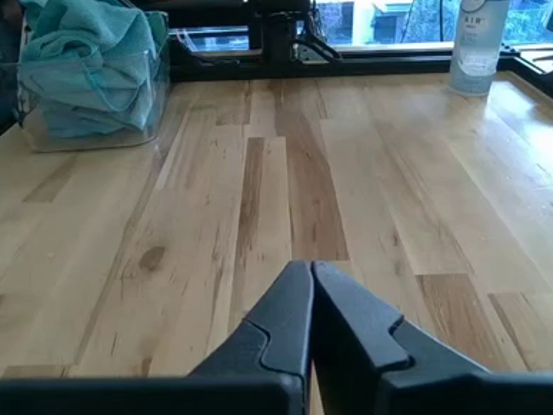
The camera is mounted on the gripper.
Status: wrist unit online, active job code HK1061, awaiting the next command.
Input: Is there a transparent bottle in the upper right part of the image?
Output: Yes, there is.
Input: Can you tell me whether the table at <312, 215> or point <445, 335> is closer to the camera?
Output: Point <445, 335>.
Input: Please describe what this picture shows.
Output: The picture shows a black gripper above a wooden surface, with a clear container of teal cloth at the upper left, a transparent bottle at the upper right, and a window behind them.
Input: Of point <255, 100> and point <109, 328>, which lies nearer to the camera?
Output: Point <109, 328>.
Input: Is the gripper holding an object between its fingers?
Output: No, it is not.
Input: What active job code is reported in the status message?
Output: HK1061
